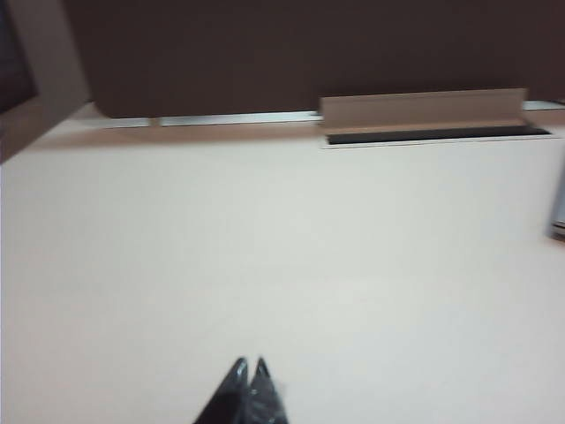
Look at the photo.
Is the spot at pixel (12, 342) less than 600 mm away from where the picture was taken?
Yes
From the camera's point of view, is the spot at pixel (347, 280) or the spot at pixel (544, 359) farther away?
The spot at pixel (347, 280), I'd say.
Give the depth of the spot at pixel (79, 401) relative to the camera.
Its depth is about 264 mm.
